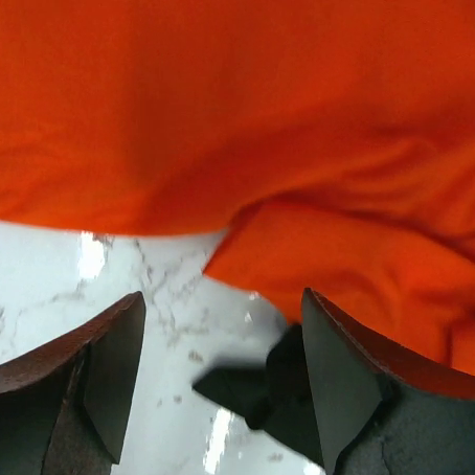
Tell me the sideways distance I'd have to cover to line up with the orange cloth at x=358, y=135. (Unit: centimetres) 5.7 cm right
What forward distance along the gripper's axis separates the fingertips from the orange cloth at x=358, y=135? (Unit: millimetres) 65 mm
